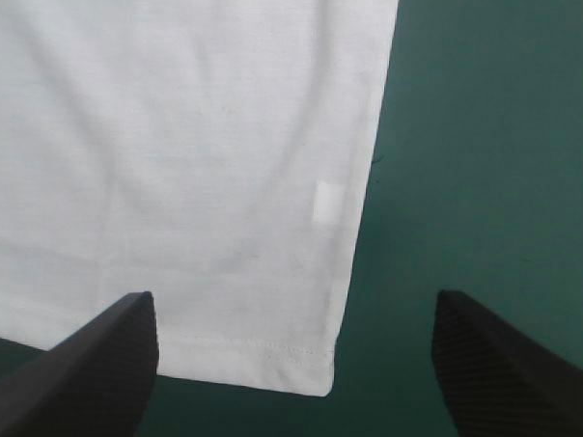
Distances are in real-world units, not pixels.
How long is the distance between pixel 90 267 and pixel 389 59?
0.594ft

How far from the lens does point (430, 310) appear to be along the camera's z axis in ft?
0.792

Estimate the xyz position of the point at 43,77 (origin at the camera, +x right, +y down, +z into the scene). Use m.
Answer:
(-0.118, -0.067, 0.225)

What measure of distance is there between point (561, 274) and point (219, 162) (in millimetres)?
176

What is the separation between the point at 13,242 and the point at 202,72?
129 mm

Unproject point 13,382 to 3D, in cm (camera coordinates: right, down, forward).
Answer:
(-4.6, 2.7, 8.0)

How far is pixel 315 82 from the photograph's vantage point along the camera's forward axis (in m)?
0.224

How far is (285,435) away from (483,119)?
0.614 ft

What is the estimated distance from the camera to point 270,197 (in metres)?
0.234

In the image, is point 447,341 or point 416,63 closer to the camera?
point 447,341

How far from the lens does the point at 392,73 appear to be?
229mm

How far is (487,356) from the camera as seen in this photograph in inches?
3.71

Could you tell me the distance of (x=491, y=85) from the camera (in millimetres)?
229

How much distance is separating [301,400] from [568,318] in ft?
0.452

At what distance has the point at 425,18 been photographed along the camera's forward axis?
22.6 centimetres

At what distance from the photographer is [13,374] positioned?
8.3 centimetres

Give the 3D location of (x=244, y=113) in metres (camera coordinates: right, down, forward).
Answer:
(-0.023, -0.051, 0.228)

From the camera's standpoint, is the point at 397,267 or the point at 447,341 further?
the point at 397,267

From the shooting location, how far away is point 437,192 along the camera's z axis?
23.5cm

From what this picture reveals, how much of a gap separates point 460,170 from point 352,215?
0.187ft
